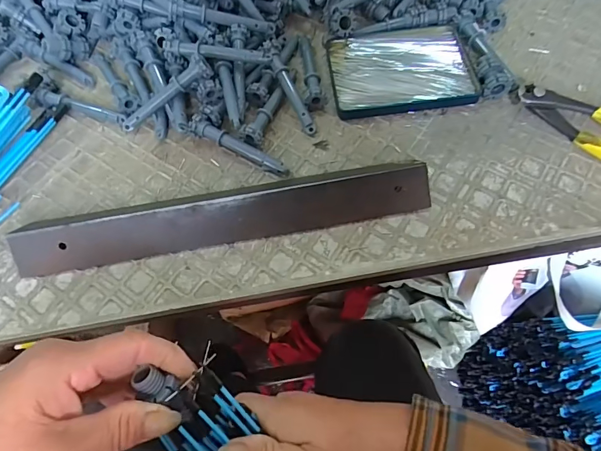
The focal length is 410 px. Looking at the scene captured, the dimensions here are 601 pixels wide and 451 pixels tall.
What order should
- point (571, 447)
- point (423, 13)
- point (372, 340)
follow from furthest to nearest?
point (372, 340) > point (423, 13) > point (571, 447)

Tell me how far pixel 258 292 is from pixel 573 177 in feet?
0.87

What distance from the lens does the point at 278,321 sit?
3.345 feet

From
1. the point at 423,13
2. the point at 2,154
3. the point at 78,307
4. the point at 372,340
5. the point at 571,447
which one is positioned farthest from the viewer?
the point at 372,340

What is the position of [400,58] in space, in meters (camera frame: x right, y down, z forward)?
(0.096, -0.161, 0.391)

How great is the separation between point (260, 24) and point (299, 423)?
0.34 metres

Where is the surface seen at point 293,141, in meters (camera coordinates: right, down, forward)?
(-0.006, -0.074, 0.357)

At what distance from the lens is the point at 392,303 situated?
3.080 feet

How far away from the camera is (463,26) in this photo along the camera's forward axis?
0.39 metres

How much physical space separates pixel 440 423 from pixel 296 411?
3.49 inches

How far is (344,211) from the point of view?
0.31m

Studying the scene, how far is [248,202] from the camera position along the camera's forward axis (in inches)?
12.04

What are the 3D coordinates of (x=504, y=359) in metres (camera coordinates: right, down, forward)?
(0.376, 0.245, 0.744)

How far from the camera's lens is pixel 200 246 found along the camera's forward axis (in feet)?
1.03

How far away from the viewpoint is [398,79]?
382 mm

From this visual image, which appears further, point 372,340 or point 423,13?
point 372,340

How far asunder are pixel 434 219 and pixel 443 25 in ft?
0.69

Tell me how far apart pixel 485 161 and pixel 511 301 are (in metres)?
0.48

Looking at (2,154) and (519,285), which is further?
(519,285)

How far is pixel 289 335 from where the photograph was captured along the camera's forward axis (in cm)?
100.9

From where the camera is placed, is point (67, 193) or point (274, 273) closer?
point (274, 273)

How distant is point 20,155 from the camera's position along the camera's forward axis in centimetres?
35.3

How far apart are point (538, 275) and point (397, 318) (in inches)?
13.24
